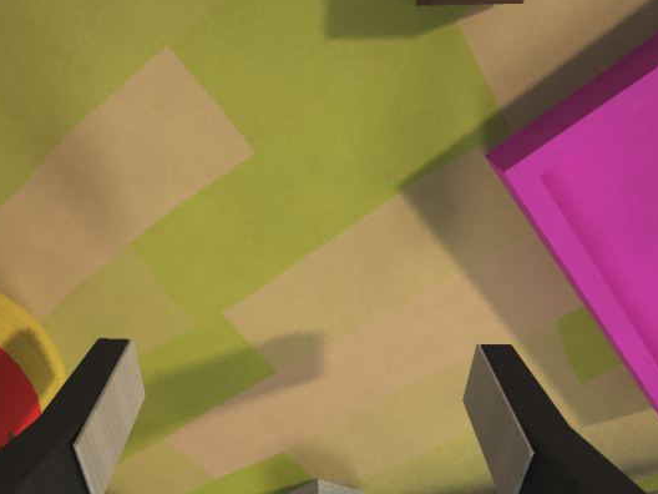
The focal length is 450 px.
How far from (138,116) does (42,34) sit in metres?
0.03

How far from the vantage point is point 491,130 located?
11.1 cm

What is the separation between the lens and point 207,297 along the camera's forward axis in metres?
0.13

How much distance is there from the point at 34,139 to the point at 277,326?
8.1 cm

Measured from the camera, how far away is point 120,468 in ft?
0.54

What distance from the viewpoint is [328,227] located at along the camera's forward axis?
0.12m

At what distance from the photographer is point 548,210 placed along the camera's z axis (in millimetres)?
107

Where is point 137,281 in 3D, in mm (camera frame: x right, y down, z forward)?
(-55, 10, 127)

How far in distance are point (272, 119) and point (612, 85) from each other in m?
0.07

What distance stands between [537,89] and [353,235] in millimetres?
55

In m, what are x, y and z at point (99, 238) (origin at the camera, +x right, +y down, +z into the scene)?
(-0.063, -0.002, 0.121)

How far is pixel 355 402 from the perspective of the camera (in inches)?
5.96

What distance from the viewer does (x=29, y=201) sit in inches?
4.54

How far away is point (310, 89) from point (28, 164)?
73 millimetres

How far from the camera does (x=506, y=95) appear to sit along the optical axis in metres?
0.11

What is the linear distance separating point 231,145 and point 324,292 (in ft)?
0.16

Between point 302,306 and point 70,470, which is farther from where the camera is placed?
point 302,306

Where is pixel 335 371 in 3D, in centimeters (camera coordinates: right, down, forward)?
(0.2, 4.0, 14.5)

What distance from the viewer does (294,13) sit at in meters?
0.10
